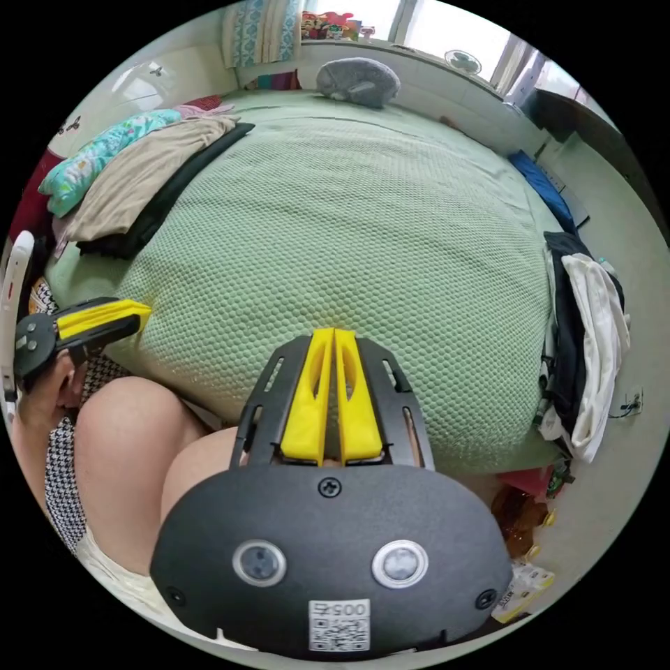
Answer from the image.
### Estimate the distance between the camera and pixel 468,359.
Approximately 6.3 inches

### Looking at this photo, what's the depth of pixel 511,341?
Approximately 6.6 inches

### Report the depth value at pixel 209,360.
Approximately 5.9 inches

### Let me know the depth of pixel 482,280.
Approximately 7.4 inches

### What depth would a depth sensor at the camera report for pixel 192,213?
Approximately 7.3 inches

### Judging from the image, how far is pixel 212,383 from pixel 468,359?
Approximately 9.3 inches

### What's the distance to pixel 212,383 from the camera position?
Approximately 5.9 inches

